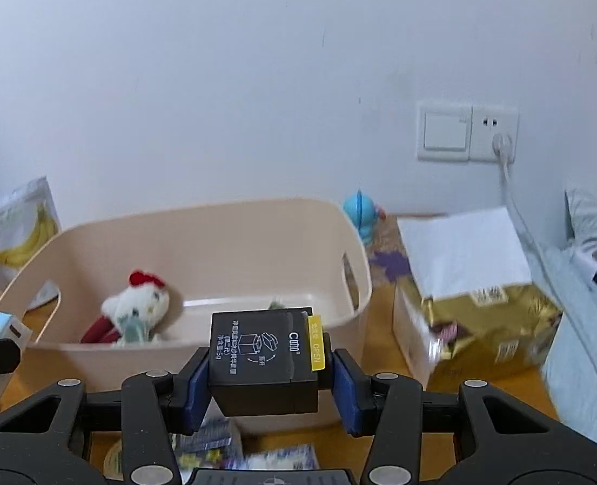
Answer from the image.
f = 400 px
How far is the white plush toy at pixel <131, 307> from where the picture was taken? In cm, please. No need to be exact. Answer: It's roughly 37 centimeters from the lens.
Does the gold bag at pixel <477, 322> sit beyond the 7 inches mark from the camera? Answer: yep
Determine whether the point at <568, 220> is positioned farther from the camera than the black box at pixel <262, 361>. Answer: yep
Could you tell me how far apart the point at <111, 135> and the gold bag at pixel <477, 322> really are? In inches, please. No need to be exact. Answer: Somewhere around 22 inches.
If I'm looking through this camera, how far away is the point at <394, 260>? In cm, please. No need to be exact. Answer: Somewhere near 50 centimeters.
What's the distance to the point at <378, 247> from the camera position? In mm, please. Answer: Around 530 millimeters.
